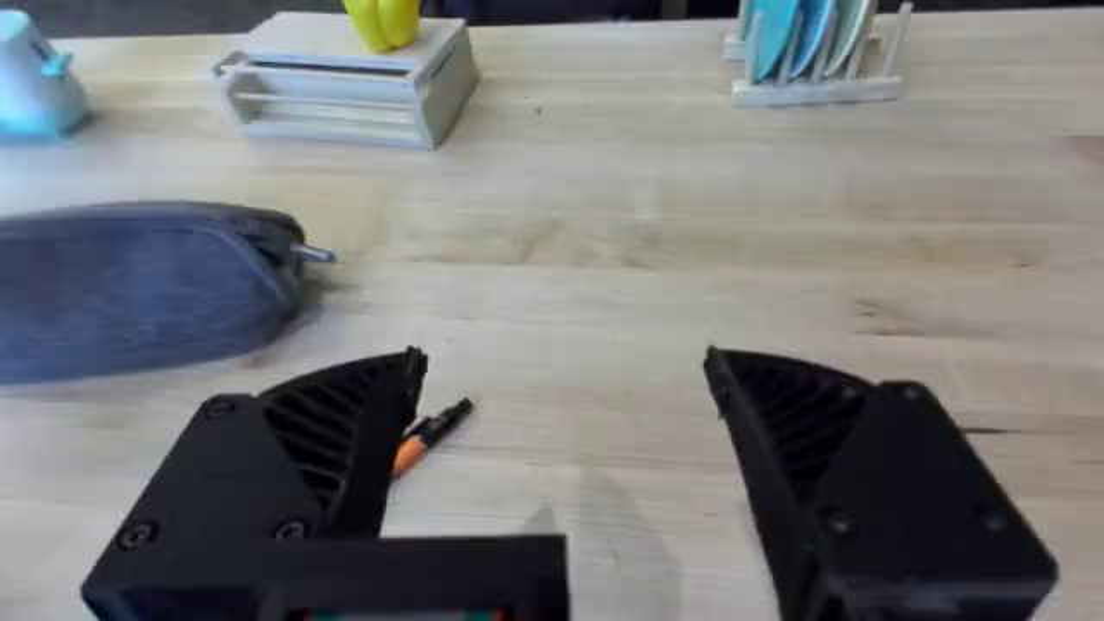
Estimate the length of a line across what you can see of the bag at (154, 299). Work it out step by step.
Real size ~ 10.1 cm
Endpoints: (145, 203), (161, 366)
Apparent size = sqrt((161 - 145)**2 + (366 - 203)**2) = 164 px
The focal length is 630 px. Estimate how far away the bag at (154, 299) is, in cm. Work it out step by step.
Depth = focal length * real size / apparent size = 630 * 10.1 / 164 = 38.8 cm
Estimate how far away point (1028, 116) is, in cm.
47.0
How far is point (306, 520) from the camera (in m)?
0.111
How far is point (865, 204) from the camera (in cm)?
42.8
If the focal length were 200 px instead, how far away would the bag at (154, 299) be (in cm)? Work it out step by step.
Depth = focal length * real size / apparent size = 200 * 10.1 / 164 = 12.3 cm
